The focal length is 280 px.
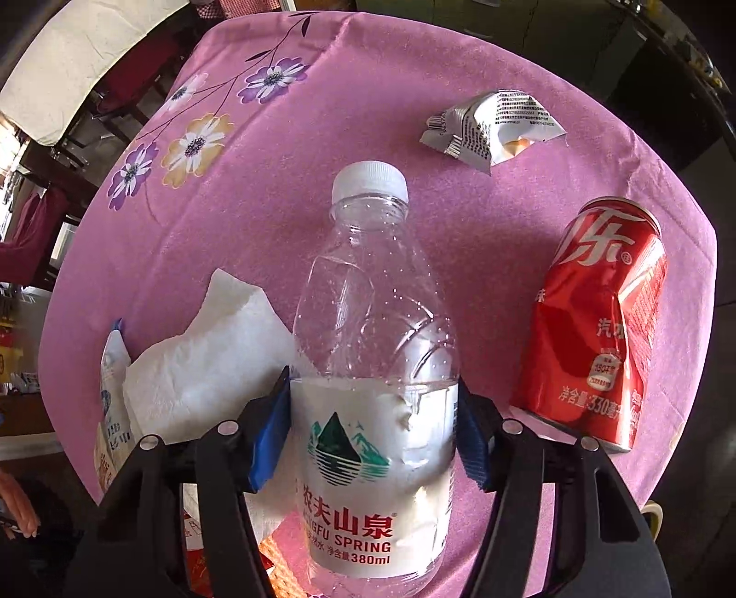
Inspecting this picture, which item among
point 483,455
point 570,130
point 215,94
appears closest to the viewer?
point 483,455

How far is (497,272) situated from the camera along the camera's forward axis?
0.134m

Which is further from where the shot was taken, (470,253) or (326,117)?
(326,117)

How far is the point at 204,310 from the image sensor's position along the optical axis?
0.461 feet

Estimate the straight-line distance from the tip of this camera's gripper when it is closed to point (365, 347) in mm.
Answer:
50

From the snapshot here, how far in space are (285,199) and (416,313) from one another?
0.108 m

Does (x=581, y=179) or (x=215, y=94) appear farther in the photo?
(x=215, y=94)

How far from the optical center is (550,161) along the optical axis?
0.140 meters

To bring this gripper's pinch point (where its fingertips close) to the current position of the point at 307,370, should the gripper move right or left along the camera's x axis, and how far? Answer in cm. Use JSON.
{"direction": "left", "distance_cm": 2.0}

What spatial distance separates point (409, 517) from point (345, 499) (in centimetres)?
2.1

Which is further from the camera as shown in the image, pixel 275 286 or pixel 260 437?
pixel 275 286

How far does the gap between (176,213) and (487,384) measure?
8.69 inches

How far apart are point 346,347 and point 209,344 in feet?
0.208

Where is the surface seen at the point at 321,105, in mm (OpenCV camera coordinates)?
(-31, -138, 161)

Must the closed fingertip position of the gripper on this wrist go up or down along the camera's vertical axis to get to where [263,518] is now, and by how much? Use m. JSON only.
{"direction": "down", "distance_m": 0.053}

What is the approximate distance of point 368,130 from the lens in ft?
0.505

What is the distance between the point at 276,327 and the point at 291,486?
0.072m

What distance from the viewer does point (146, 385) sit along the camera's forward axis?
0.087 meters

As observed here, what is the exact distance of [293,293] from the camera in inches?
5.58

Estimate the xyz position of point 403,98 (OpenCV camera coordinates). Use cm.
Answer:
(2.6, -14.0, 15.6)

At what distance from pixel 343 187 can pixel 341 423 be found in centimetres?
8.8

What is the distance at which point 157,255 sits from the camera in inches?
6.12

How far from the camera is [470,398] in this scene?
92 mm

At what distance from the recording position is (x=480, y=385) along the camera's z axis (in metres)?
0.126

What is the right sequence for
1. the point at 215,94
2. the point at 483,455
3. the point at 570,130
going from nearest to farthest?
the point at 483,455 < the point at 570,130 < the point at 215,94

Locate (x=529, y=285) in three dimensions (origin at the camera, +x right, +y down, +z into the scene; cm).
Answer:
(8.7, -0.9, 13.1)

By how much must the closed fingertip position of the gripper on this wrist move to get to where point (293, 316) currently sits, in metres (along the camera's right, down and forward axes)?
(-0.037, -0.030, 0.011)
